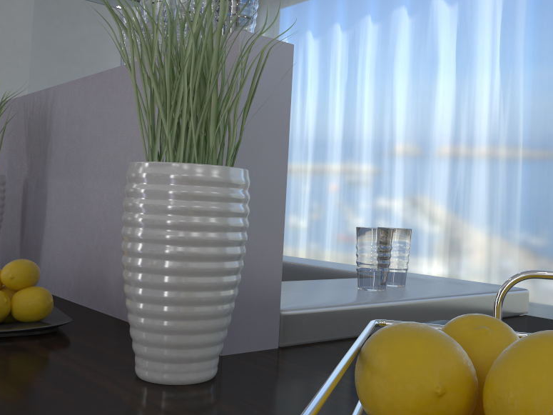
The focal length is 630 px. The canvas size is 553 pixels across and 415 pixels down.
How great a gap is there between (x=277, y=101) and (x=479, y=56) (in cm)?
340

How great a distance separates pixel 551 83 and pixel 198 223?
11.1 feet

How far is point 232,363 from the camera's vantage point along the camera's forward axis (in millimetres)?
826

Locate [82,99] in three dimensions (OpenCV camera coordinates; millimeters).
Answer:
(-390, -217, 1272)

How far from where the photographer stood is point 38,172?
56.8 inches

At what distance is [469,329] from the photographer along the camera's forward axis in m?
0.31

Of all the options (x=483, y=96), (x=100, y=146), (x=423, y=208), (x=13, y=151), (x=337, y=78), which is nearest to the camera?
(x=100, y=146)

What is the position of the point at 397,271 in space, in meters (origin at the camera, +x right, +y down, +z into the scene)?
(0.24, 0.13, 1.28)

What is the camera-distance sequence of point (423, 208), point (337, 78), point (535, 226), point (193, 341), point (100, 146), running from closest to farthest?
1. point (193, 341)
2. point (100, 146)
3. point (535, 226)
4. point (423, 208)
5. point (337, 78)

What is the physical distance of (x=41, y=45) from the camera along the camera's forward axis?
490 centimetres

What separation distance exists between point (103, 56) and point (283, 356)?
4807 millimetres

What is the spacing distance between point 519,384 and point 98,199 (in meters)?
1.05

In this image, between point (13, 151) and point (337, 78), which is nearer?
point (13, 151)

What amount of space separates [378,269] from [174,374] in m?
0.57

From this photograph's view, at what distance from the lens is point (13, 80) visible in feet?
13.0

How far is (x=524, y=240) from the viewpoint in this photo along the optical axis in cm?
367

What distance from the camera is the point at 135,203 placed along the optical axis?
0.70m

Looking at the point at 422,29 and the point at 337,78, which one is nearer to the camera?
the point at 422,29

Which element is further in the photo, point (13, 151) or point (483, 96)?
point (483, 96)

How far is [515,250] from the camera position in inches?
147

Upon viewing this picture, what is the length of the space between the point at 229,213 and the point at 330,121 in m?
4.34

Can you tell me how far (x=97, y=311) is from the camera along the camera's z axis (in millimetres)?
1156

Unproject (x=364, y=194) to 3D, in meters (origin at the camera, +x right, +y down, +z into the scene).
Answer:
(0.64, -0.09, 4.63)
